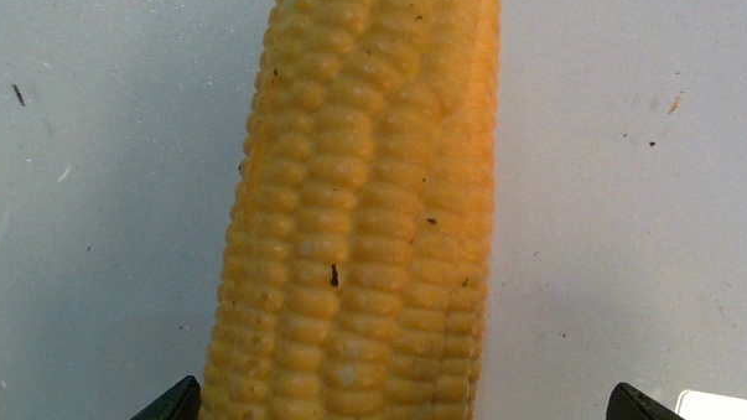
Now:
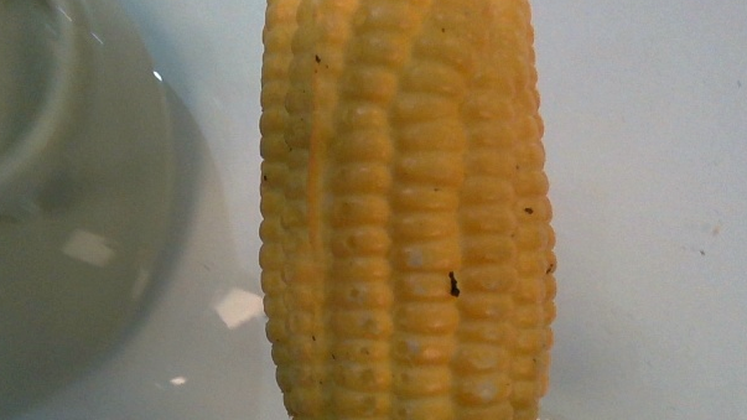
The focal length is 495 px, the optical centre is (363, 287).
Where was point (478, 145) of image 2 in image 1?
moved
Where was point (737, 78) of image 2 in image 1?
out of view
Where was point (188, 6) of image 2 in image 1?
out of view
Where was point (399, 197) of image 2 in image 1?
moved
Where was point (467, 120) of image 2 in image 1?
moved
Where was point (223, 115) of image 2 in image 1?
out of view
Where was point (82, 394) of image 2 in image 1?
out of view
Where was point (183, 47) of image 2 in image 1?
out of view
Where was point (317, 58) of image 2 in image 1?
moved
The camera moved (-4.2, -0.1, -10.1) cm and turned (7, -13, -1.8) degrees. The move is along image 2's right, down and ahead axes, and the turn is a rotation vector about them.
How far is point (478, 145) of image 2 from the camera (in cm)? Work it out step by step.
Match in image 1: it moved, so can't triangulate
Depth ≈ 6.8 cm
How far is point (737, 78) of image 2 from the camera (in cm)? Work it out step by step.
Match in image 1: out of view, so can't triangulate
Depth ≈ 20.9 cm
